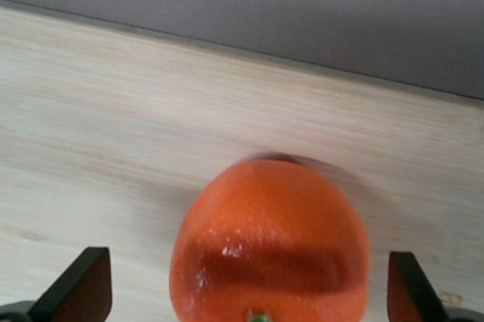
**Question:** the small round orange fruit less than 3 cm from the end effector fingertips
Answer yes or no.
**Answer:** Yes.

